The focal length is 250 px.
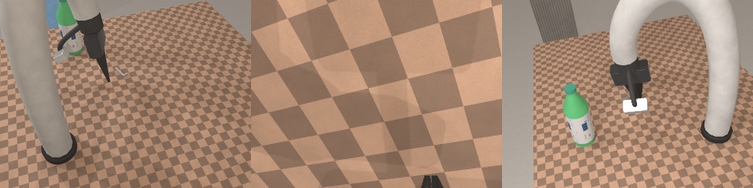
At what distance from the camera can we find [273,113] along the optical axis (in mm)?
168

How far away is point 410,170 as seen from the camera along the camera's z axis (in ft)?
0.538

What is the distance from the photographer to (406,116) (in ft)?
0.466

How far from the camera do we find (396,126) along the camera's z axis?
148 millimetres

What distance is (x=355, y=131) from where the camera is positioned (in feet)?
0.519
